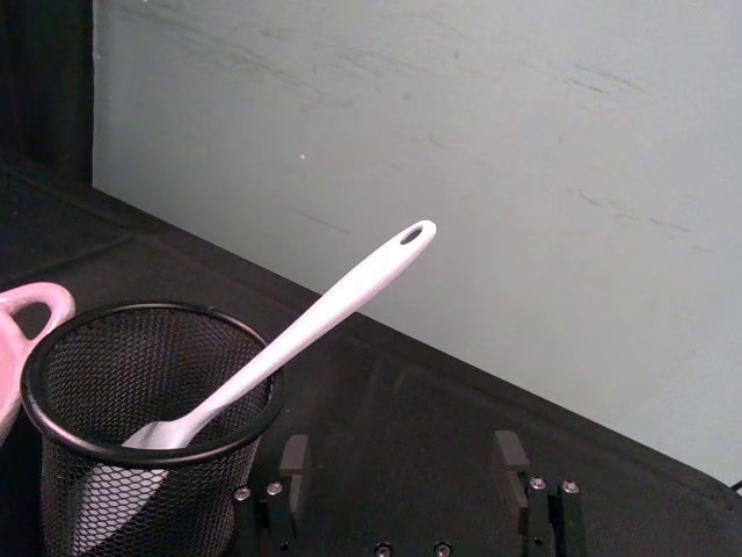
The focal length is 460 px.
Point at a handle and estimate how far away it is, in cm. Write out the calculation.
Position in the image: (369, 277)
Opposite edges: (198, 420), (433, 224)
Size in the image = sqrt((433 - 198)**2 + (420 - 224)**2) = 306 px
Actual size ~ 12.7 cm
Depth = focal length * actual size / size in the image = 460 * 12.7 / 306 = 19.1 cm
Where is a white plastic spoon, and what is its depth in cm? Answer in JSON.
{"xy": [104, 515], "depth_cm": 15.2}
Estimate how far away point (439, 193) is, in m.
0.690
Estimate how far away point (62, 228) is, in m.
0.410
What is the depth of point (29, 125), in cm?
76.9
